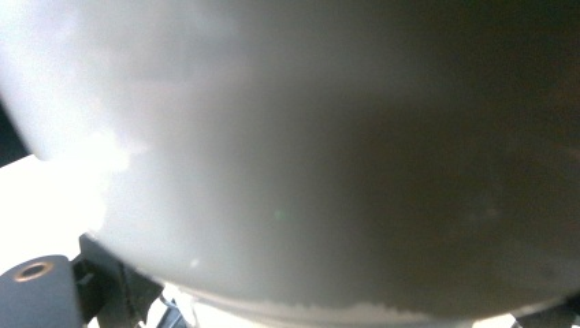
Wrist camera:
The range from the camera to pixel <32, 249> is 284 millimetres.
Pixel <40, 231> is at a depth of 304 millimetres.
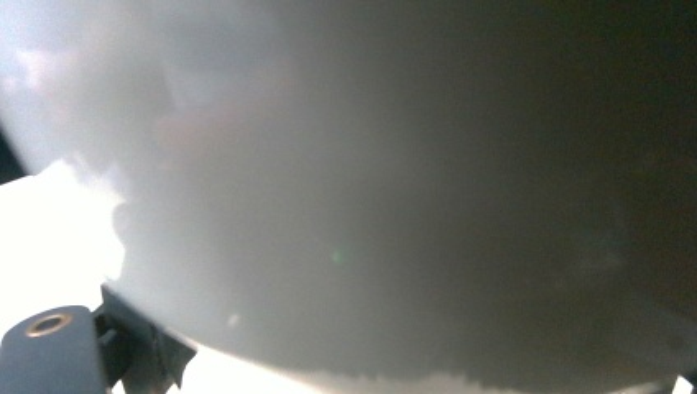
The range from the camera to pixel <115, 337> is 70 millimetres.
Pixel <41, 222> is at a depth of 377 millimetres.
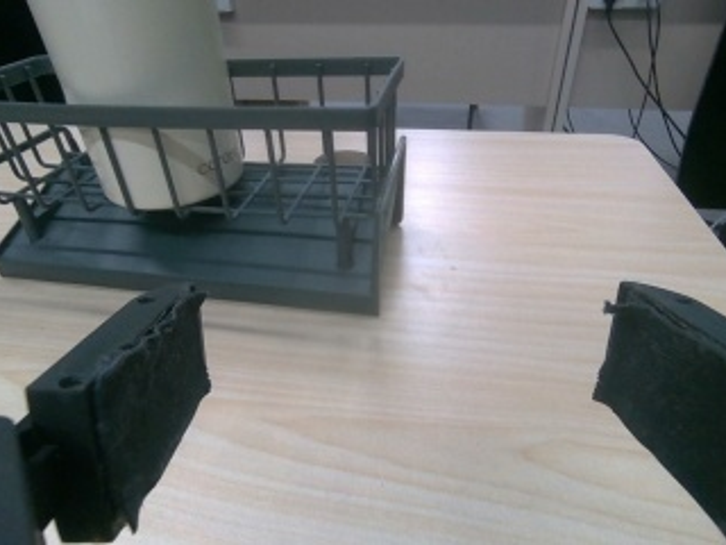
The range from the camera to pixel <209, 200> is 279 millimetres.
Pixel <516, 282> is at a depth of 270 millimetres.
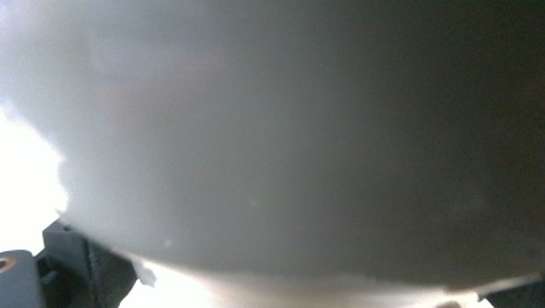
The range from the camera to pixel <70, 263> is 69 millimetres.
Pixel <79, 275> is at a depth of 69 millimetres.
